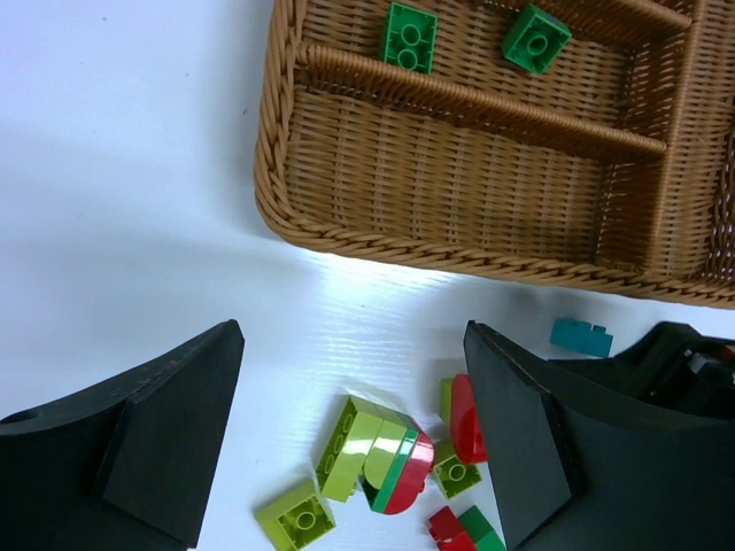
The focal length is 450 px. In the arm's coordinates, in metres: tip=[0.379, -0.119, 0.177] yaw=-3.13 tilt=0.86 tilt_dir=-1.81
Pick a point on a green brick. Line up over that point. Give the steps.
Green brick: pixel (536, 39)
Where the gripper would land: (296, 292)
Offset right in the picture ≈ 0.164 m
Offset up in the picture ≈ 0.173 m
Picture right, in the arm's axes = (cos(yaw), sin(yaw)) = (cos(-3.13), sin(-3.13)) = (-1.000, -0.012)
Picture up, in the arm's axes = (-sin(yaw), cos(yaw)) = (0.012, -1.000)
Move = offset right * picture right + offset up * picture up = 0.164 * (-1.000, -0.012) + 0.173 * (0.012, -1.000) = (-0.162, -0.175) m
Target = tip + move = (0.379, -0.119) + (-0.162, -0.175) = (0.217, -0.294) m
Distance to move = sqrt((-0.162)^2 + (-0.175)^2) = 0.238 m
Lined up before moving (within 0.02 m)? 0.238 >= 0.02, so no
